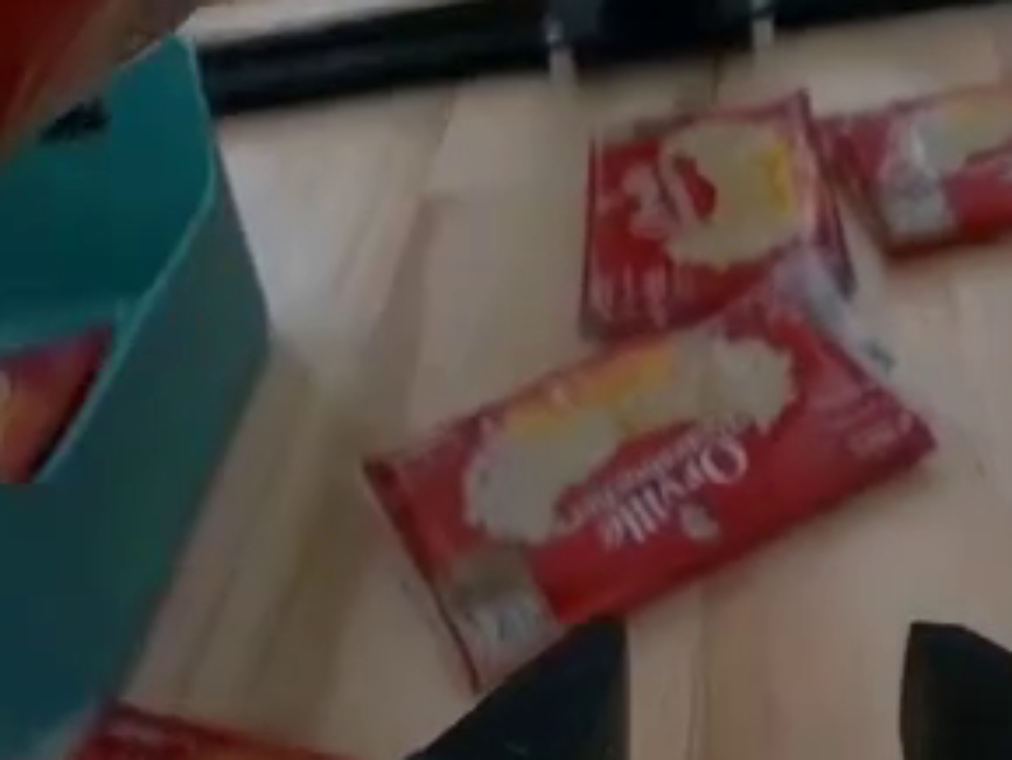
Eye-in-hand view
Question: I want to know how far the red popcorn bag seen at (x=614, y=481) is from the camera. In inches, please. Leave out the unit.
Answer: 14.1

